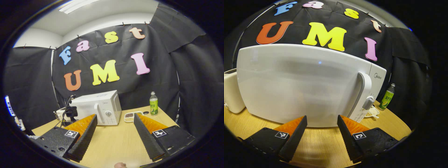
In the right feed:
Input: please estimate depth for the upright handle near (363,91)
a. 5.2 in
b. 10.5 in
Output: a. 5.2 in
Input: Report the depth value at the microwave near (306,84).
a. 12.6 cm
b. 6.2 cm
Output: a. 12.6 cm
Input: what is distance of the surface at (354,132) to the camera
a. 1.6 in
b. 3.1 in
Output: b. 3.1 in
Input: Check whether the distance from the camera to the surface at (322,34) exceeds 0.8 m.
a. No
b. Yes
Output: a. No
